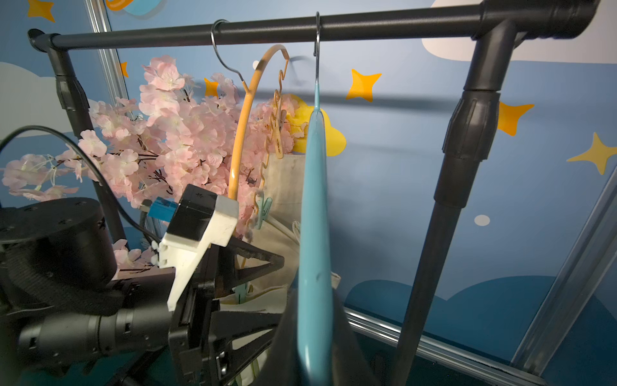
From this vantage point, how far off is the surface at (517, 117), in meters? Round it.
0.38 meters or so.

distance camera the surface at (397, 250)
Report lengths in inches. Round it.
The camera is 21 inches from the surface at (397, 250).

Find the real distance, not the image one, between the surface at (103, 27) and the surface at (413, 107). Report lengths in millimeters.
That's roughly 864 millimeters.

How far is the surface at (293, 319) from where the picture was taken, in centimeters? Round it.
Somewhere near 8 centimeters.

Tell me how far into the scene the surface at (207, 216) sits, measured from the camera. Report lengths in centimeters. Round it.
Its depth is about 18 centimeters.

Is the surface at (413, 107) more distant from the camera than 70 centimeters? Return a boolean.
False

